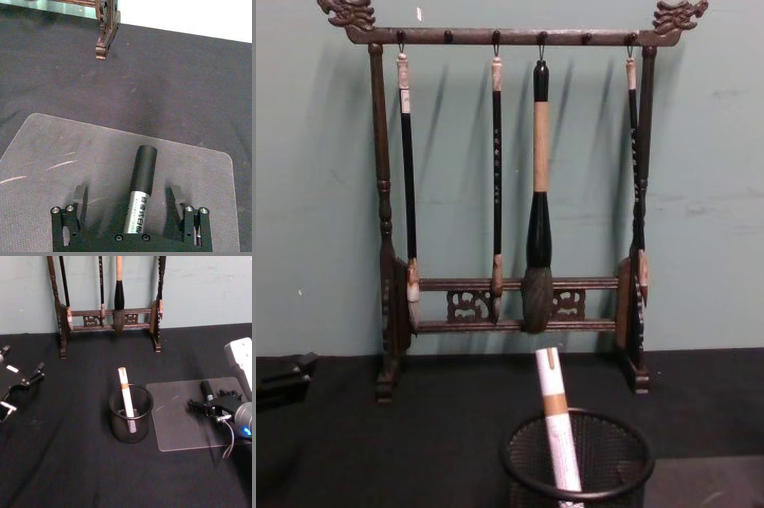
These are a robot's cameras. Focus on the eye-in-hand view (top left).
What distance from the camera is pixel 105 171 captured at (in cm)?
20.2

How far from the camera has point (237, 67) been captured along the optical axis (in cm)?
29.3

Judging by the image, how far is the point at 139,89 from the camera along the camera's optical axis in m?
0.266

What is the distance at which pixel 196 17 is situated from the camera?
0.311 m

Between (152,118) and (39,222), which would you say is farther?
(152,118)

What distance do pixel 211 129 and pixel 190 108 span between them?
0.035m

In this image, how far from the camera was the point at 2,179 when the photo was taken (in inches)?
7.57

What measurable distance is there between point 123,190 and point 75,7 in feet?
1.036

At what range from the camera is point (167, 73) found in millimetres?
284

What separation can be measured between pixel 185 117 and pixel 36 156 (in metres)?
0.171

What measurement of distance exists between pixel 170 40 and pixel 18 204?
0.300 m

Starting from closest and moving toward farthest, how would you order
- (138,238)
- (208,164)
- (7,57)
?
1. (138,238)
2. (208,164)
3. (7,57)

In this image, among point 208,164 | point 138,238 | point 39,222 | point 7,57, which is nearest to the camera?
point 138,238

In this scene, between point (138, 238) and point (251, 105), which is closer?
point (138, 238)

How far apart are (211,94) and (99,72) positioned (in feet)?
0.488

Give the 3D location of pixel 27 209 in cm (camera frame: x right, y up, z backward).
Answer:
(-8.7, -7.4, -17.8)

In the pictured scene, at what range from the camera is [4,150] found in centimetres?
21.0

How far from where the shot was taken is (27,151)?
21.0cm

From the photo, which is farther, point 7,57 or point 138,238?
point 7,57

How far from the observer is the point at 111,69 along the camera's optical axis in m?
0.284

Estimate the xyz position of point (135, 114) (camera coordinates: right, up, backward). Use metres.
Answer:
(0.011, 0.013, -0.243)

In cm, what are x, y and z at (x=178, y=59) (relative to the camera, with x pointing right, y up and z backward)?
(7.5, 9.6, -29.9)
